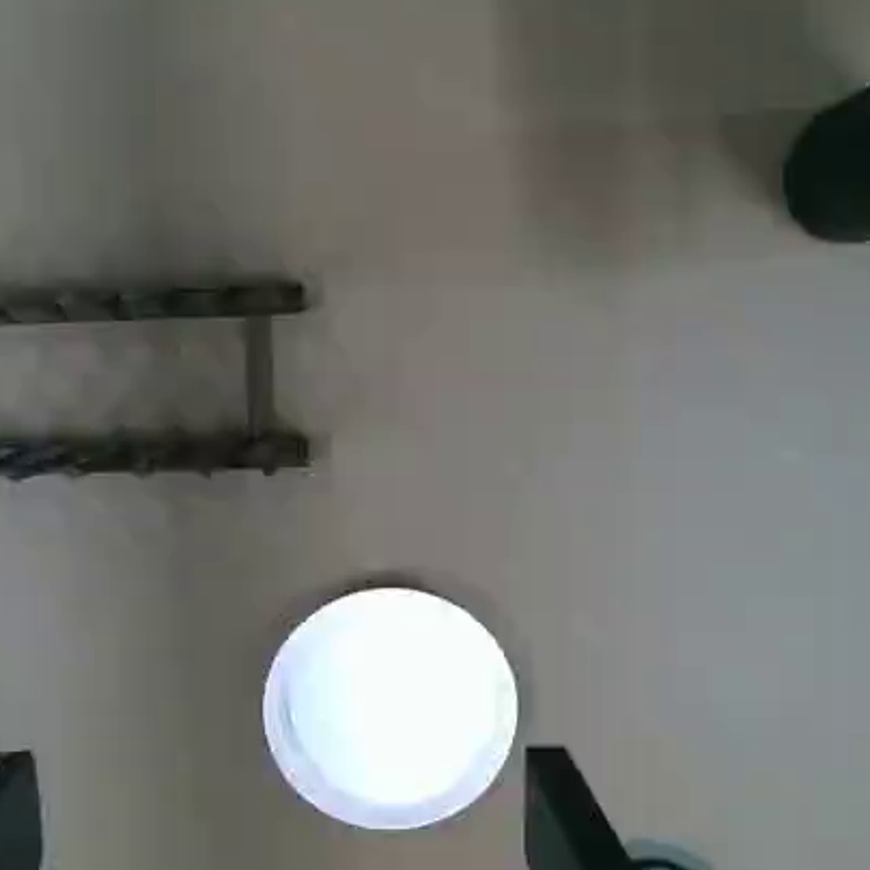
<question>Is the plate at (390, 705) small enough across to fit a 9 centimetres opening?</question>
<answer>no</answer>
